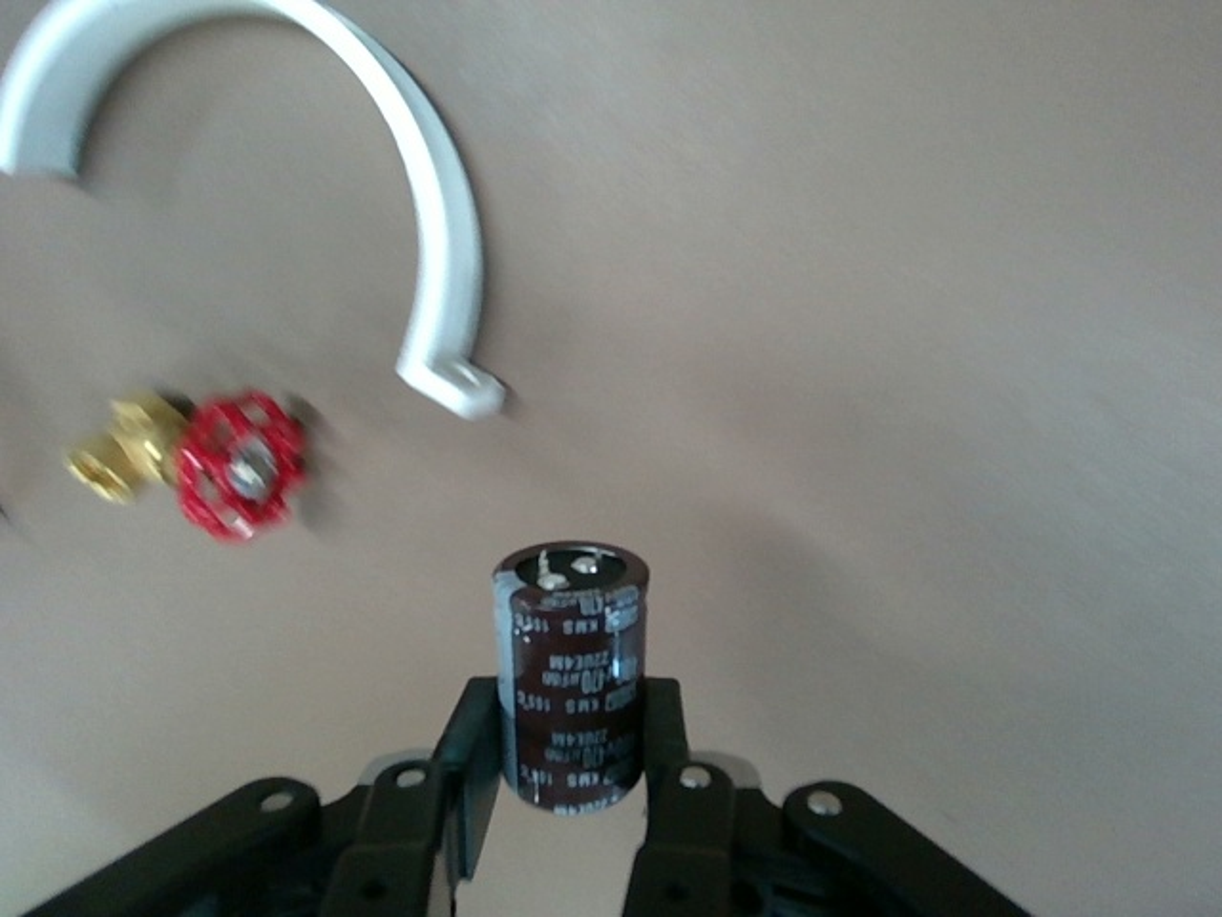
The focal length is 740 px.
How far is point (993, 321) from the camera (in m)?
0.222
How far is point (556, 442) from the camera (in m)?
0.260
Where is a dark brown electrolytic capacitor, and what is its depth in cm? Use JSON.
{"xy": [568, 681], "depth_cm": 13.8}
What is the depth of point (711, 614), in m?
0.269
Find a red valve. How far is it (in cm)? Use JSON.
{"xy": [239, 467], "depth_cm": 24.5}
